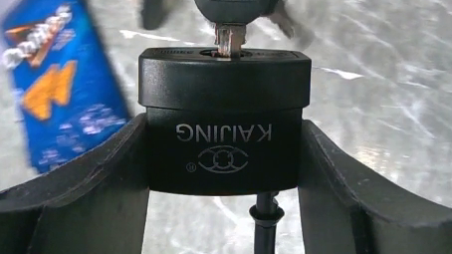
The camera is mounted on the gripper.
Prompt: How wide does the black padlock measure (cm)? Use a full sentence.
Response: The black padlock has a width of 5.1 cm.

